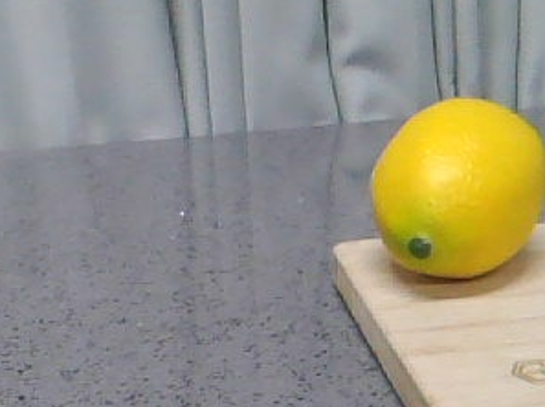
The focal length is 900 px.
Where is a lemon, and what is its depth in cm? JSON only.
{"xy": [463, 176], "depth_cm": 33.1}
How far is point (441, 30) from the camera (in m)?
0.695
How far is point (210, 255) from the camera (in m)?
0.468
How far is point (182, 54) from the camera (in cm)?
70.2
